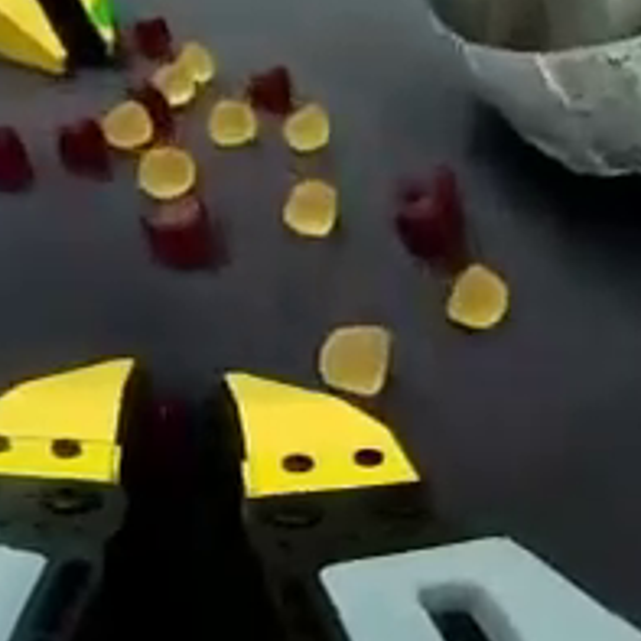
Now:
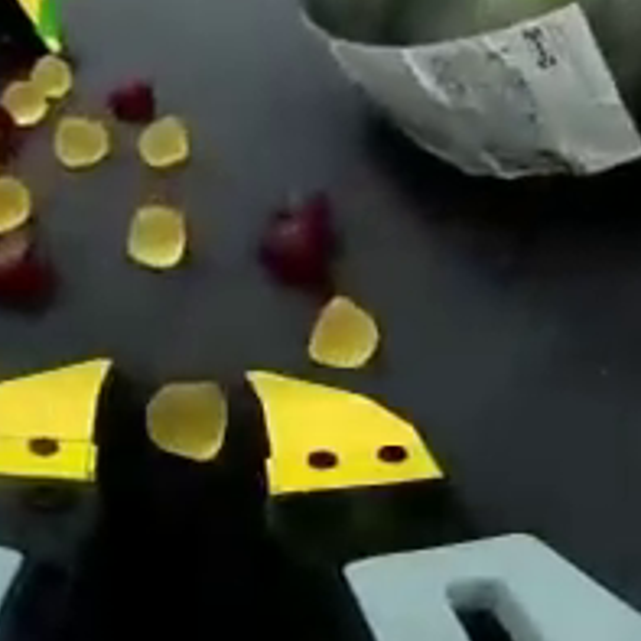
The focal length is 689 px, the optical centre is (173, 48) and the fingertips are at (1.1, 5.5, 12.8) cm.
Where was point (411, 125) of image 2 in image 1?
[525, 124]
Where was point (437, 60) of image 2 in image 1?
[565, 65]
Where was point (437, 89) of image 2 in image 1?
[561, 92]
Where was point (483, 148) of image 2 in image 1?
[591, 147]
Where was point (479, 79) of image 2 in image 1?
[599, 85]
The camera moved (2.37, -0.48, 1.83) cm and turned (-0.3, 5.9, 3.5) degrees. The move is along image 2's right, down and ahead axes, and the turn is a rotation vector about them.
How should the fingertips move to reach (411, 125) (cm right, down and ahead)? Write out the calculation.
Match in image 1: (525, 124)
Lens distortion: too large to triangulate
Depth ≈ 18.6 cm
Right of the camera ≈ 6.7 cm
Down from the camera ≈ 2.2 cm
Offset = (right, down, depth) - fingertips = (6.7, 2.2, 18.6) - (1.1, 5.5, 12.8) = (5.6, -3.3, 5.8) cm
Between the fingers? no
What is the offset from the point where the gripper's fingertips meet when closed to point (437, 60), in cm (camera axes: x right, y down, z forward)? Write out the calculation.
Match in image 1: (565, 65)
Lens distortion: too large to triangulate
Depth ≈ 15.2 cm
Right of the camera ≈ 6.1 cm
Down from the camera ≈ 0.3 cm
Offset = (right, down, depth) - fingertips = (6.1, 0.3, 15.2) - (1.1, 5.5, 12.8) = (5.0, -5.2, 2.4) cm
Between the fingers? no
